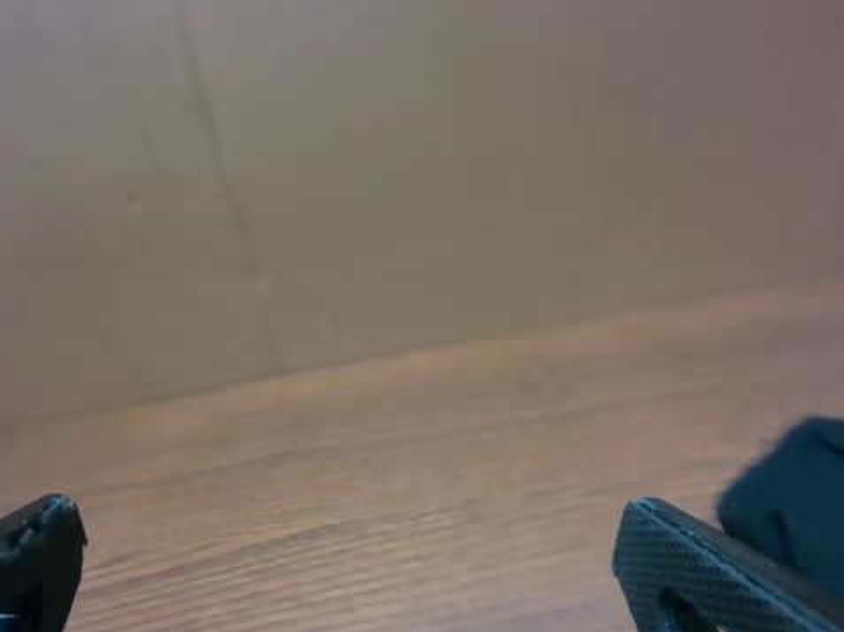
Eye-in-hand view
Do you need to move left to be aligned with the black cloth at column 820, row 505? (Y/N) N.
Looking down the gripper's axis, how far ahead of the tips is the black cloth? 18.3 cm.
